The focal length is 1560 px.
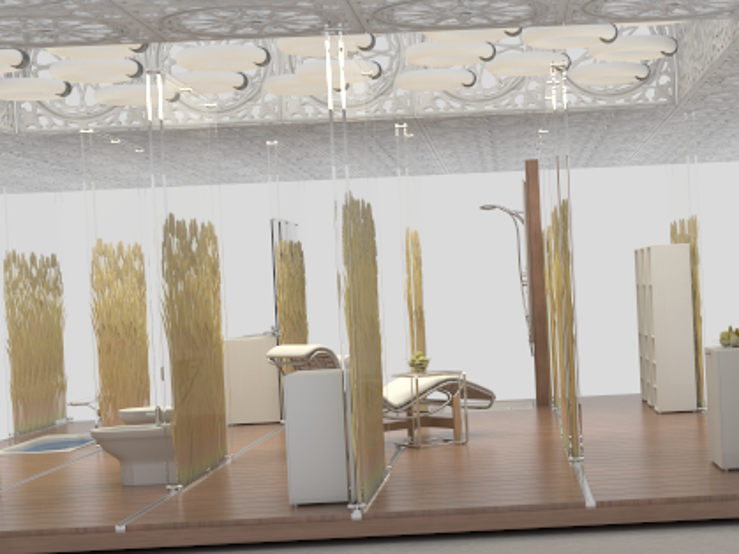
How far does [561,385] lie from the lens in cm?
1108

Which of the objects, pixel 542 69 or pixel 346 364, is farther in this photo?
pixel 542 69

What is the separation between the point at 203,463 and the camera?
1052cm

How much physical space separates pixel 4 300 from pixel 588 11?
7.45m

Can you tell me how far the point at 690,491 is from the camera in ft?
27.6

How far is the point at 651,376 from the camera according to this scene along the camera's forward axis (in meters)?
14.1

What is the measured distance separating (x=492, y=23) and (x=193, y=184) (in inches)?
92.9

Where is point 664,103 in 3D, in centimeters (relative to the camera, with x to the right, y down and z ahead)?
(277, -164, 1455)

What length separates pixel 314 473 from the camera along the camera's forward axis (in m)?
8.77

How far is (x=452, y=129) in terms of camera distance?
15.9m

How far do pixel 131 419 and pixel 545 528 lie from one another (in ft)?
12.1

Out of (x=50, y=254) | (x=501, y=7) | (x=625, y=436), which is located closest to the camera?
(x=501, y=7)

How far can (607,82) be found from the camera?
14.3 metres

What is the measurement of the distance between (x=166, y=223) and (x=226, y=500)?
1.77 meters

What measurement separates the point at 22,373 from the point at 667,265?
6.09 metres

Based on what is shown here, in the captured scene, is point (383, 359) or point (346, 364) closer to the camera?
point (346, 364)

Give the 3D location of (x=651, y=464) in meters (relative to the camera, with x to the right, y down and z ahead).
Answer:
(1.78, 1.19, 9.73)

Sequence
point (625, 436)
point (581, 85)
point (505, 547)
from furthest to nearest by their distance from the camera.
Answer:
1. point (581, 85)
2. point (625, 436)
3. point (505, 547)

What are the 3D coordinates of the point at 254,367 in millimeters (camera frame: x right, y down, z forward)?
(-1051, 848, 14766)

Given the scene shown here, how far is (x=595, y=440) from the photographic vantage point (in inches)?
452

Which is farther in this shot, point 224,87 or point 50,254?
point 50,254

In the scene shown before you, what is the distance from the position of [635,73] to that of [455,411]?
3.70 m

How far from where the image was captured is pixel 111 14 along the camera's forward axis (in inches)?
355
